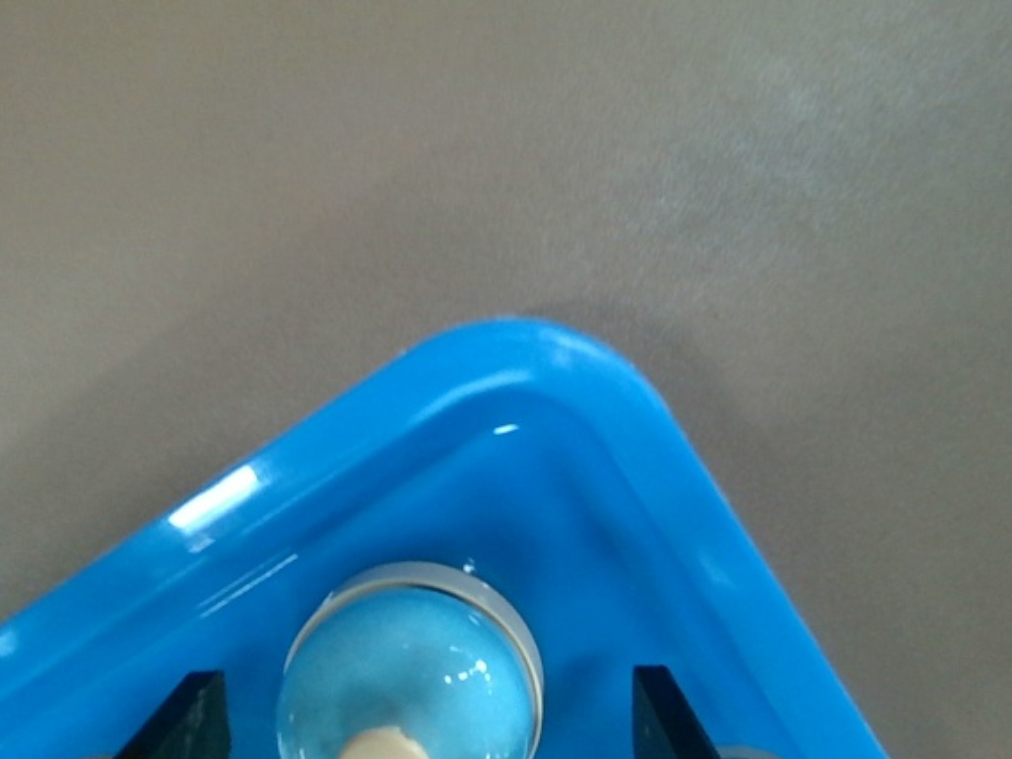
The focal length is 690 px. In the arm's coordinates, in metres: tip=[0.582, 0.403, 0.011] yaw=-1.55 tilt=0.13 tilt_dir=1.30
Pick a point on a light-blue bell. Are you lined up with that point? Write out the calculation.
Light-blue bell: at (412, 713)
Spot straight below the gripper: (428, 681)
Offset right in the image ≈ 0.000 m
Offset up in the image ≈ 0.004 m
Image right, in the arm's axes = (cos(yaw), sin(yaw)) = (cos(-1.55), sin(-1.55)) = (0.021, -1.000)
Image up, in the arm's axes = (-sin(yaw), cos(yaw)) = (1.000, 0.021)
Move = offset right × image right + offset up × image up = 0.000 × (0.021, -1.000) + 0.004 × (1.000, 0.021) = (0.004, 0.000) m
Target = tip + move = (0.582, 0.403) + (0.004, 0.000) = (0.586, 0.403) m
Distance to move = √(0.004² + 0.000²) = 0.004 m
Lined up (within 0.02 m)? 0.004 < 0.02, so yes
